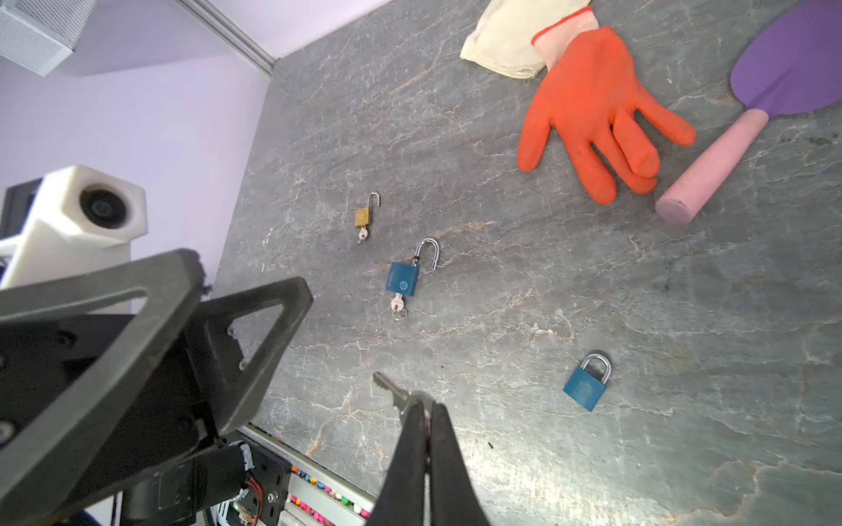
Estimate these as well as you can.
Tip to tip, the small blue padlock seen at (583,388) measures about 44 mm.
In camera coordinates, the small blue padlock seen at (583,388) has a depth of 247 mm.
